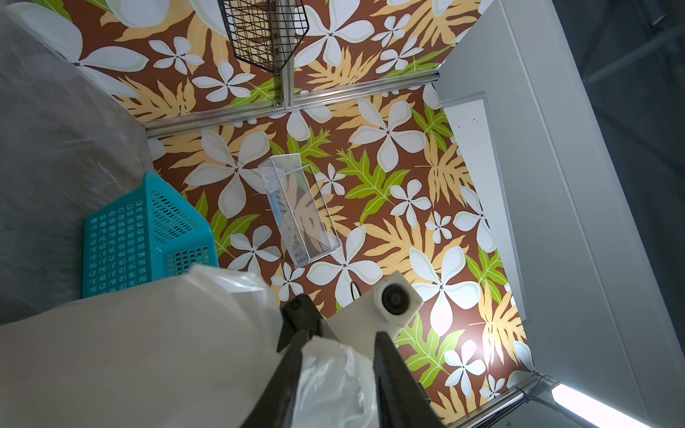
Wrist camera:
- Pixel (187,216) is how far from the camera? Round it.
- Pixel (187,216) sits about 49 cm away.
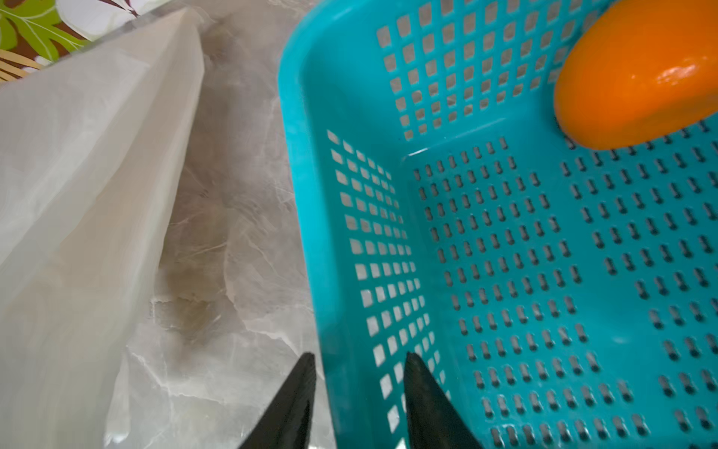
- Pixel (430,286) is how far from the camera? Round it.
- Pixel (430,286) sits about 17 cm away.
